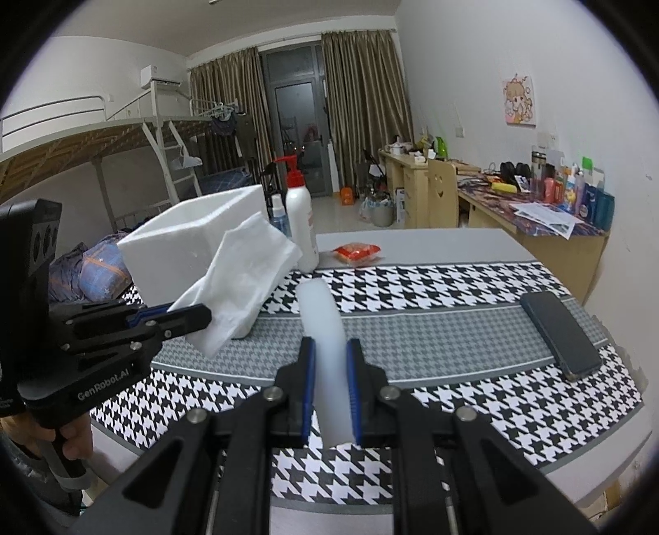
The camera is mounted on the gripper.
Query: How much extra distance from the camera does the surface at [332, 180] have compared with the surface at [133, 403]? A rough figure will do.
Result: 3.55 meters.
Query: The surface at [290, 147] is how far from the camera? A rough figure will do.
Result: 3.53 meters.
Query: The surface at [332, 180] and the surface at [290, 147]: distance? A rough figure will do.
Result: 0.86 meters.
